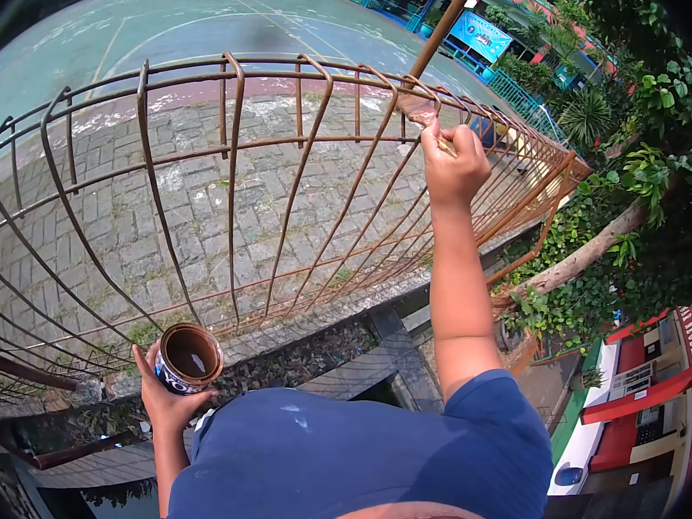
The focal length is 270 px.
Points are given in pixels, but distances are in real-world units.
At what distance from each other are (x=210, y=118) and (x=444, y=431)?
6.529 feet

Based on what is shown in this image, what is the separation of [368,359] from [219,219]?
1148mm

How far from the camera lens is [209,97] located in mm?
1526

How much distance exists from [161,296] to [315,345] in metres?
0.929

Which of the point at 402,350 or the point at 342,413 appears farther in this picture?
the point at 402,350

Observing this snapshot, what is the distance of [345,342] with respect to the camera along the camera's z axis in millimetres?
1649

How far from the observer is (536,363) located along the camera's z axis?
11.004 feet

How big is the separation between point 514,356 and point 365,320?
2145mm

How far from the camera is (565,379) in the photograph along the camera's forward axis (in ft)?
12.298

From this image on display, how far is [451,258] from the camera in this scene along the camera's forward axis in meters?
0.341

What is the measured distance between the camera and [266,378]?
134.3cm

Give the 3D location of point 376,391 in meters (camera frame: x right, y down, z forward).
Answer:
(0.224, 0.942, 1.768)

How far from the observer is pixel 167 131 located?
132.1 centimetres

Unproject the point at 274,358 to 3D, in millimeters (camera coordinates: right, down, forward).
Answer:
(-392, 545, 1386)

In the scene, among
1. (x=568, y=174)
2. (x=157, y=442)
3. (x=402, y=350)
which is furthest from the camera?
(x=402, y=350)

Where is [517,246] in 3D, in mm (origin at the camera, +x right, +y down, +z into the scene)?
(2325, -178, 3110)

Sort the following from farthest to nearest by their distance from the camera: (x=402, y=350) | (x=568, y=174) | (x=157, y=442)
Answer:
(x=402, y=350) → (x=568, y=174) → (x=157, y=442)

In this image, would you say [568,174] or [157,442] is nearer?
[157,442]

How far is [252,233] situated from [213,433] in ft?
3.596

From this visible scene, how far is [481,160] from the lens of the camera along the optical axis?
270 millimetres

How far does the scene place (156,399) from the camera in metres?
0.278

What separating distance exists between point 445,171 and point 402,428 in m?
0.286
